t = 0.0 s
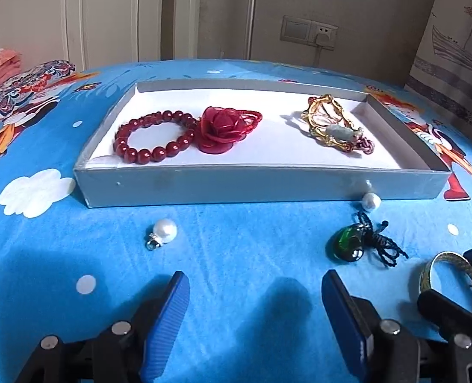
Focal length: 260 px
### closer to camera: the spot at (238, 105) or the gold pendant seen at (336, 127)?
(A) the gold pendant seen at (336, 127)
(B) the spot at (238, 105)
A

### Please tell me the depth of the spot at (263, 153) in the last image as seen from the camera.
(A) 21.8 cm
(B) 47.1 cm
A

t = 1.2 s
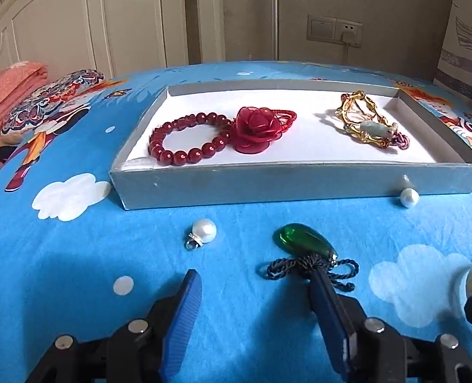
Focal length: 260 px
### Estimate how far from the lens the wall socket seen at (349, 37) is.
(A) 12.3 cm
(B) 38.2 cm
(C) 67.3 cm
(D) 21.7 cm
C

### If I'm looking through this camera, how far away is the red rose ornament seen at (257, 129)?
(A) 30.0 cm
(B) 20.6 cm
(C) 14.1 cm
B

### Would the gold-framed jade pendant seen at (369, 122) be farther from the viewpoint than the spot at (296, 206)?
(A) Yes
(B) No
A

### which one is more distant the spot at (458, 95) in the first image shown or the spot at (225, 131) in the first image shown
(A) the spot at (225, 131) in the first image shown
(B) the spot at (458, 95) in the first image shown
B

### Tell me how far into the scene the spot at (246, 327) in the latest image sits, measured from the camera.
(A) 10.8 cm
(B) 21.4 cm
A

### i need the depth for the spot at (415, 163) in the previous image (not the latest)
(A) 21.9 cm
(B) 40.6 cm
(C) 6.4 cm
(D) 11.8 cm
A

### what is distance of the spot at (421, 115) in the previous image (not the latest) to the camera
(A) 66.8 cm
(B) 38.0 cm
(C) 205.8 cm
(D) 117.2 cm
B

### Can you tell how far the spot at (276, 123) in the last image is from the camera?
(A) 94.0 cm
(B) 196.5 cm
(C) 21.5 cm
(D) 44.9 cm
C

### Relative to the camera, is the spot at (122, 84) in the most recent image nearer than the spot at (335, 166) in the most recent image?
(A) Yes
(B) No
B

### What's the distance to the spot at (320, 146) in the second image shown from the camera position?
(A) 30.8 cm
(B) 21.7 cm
B

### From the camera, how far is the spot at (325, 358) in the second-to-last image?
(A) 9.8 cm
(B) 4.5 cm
A

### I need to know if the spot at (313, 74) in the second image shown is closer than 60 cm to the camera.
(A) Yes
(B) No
A

